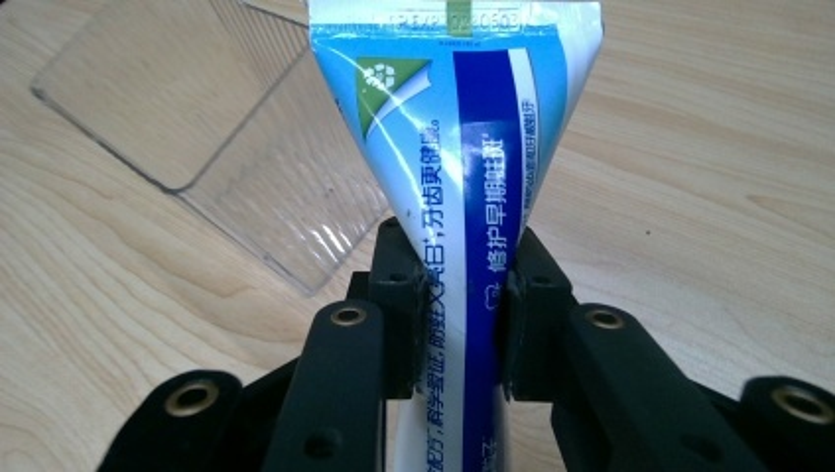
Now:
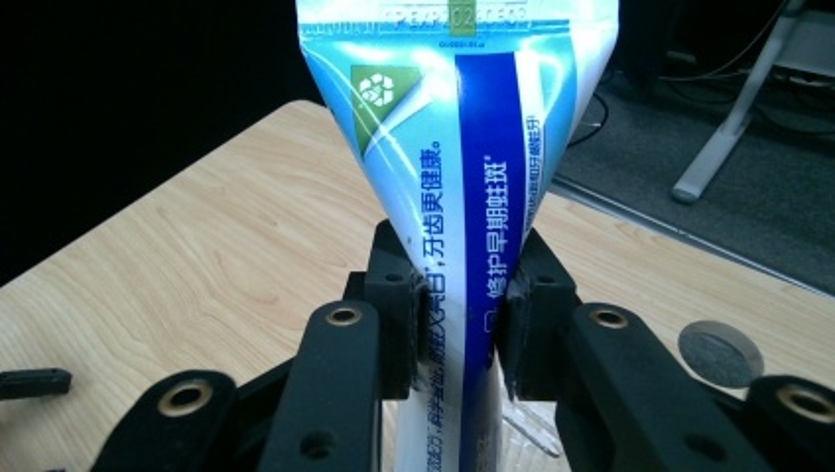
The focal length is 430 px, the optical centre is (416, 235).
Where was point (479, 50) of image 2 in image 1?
moved
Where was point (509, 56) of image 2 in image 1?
moved
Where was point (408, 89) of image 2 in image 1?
moved
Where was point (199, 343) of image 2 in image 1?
[59, 118]
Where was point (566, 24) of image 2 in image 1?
moved
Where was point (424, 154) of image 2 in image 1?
moved
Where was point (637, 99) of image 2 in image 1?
out of view
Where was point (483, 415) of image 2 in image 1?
on the gripper
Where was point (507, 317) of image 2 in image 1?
on the gripper
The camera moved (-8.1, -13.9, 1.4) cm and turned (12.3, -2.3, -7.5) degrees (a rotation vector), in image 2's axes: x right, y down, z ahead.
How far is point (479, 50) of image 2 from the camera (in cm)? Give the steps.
In image 1: it moved, so can't triangulate
Depth ≈ 7.3 cm
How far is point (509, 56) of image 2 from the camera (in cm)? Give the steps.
In image 1: it moved, so can't triangulate
Depth ≈ 7.4 cm
